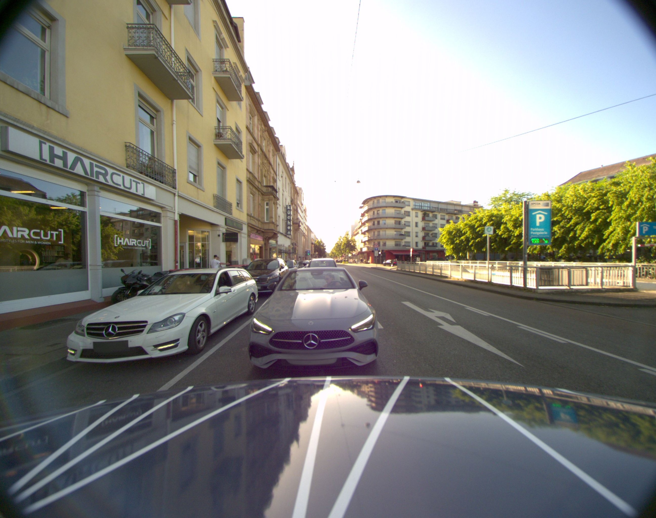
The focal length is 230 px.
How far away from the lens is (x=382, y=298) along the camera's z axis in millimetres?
9662

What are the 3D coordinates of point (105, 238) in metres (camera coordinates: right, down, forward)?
(-31.62, -3.30, 32.51)

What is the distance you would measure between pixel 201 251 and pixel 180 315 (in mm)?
13359

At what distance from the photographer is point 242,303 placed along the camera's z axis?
234 inches

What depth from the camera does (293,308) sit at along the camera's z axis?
3.55 metres

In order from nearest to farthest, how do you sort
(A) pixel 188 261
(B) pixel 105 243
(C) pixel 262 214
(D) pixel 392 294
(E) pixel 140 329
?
(E) pixel 140 329 < (D) pixel 392 294 < (A) pixel 188 261 < (C) pixel 262 214 < (B) pixel 105 243

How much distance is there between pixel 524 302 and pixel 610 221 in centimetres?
1364

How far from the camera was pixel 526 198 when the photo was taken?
4221 cm

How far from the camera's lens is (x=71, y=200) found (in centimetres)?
770

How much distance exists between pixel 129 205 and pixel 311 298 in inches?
320

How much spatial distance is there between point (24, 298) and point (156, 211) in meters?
4.98

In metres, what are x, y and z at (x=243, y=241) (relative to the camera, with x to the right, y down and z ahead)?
(-6.81, -1.60, 18.19)

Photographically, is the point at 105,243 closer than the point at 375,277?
No

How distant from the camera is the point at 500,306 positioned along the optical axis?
8.10 m

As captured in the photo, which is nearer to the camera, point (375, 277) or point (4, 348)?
point (4, 348)

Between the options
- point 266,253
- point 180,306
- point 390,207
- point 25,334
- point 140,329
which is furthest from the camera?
point 390,207

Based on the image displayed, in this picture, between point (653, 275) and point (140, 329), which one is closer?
point (140, 329)

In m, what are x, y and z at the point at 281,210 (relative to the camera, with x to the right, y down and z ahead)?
(-6.88, -7.25, 32.89)

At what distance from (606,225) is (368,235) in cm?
5352

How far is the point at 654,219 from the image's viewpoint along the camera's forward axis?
43.1ft

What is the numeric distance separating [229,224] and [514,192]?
49.9 metres

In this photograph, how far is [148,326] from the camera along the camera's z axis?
11.3 ft

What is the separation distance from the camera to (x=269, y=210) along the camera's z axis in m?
24.0
